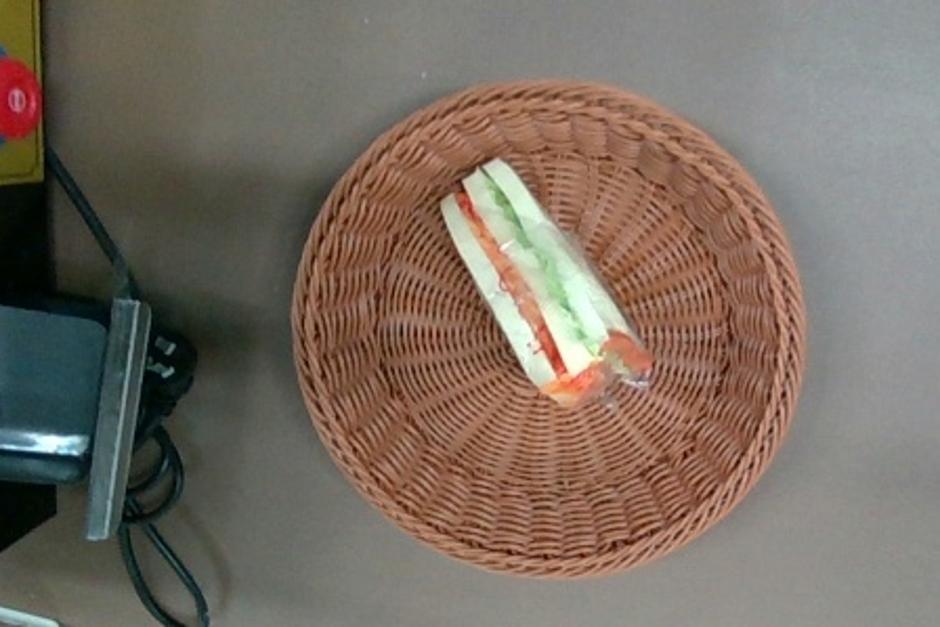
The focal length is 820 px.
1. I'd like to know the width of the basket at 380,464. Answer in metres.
Approx. 0.290m.
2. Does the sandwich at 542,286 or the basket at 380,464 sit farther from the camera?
The basket.
